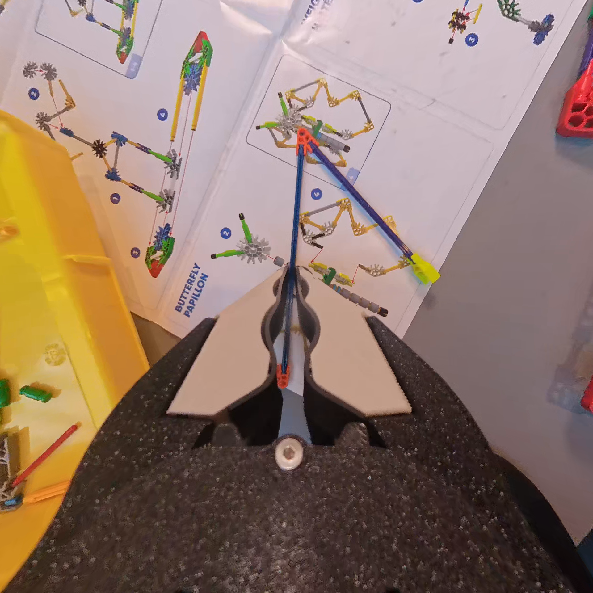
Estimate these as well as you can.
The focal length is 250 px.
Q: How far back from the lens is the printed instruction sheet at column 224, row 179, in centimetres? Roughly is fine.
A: 15 cm from the camera.
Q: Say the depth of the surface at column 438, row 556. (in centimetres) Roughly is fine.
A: Maybe 4 cm.
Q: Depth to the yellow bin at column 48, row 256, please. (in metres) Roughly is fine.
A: 0.11 m.
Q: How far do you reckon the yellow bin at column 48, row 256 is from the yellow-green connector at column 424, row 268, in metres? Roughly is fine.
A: About 0.19 m.
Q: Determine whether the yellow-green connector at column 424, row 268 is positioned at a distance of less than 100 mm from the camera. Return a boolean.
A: false
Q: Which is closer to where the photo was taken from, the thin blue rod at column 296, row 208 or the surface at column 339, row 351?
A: It looks like the surface at column 339, row 351 is nearer.
